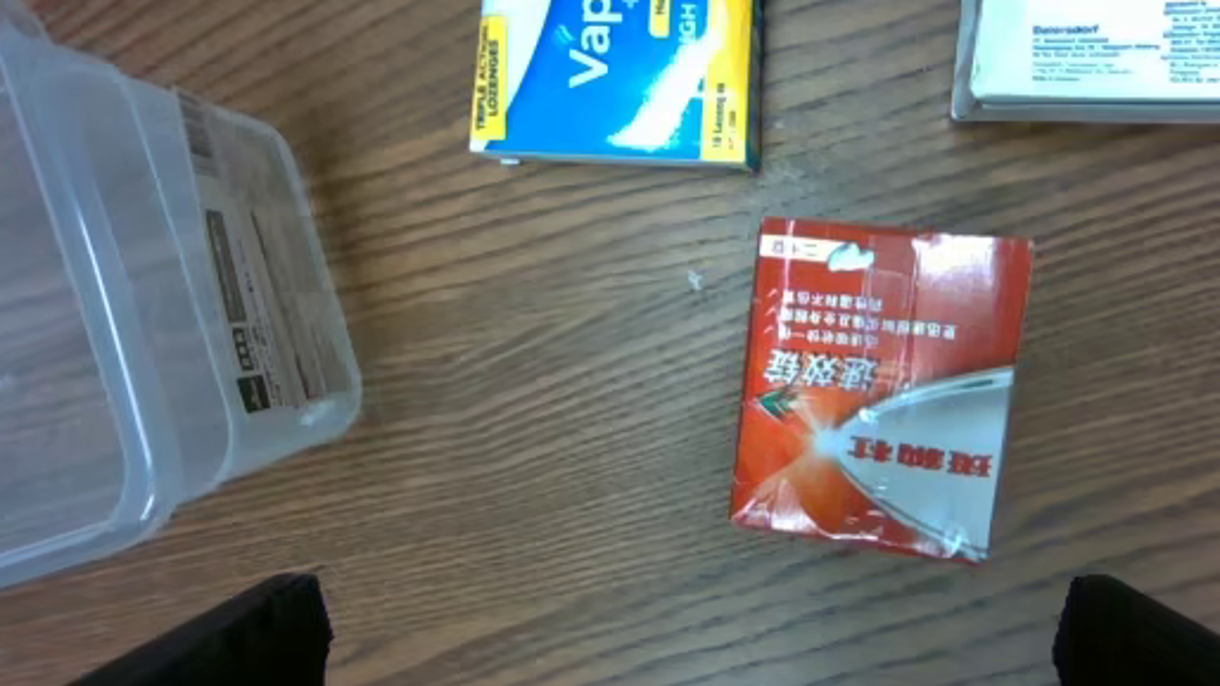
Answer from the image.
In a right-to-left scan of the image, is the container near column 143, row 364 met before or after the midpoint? After
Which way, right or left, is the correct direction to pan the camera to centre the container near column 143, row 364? Left
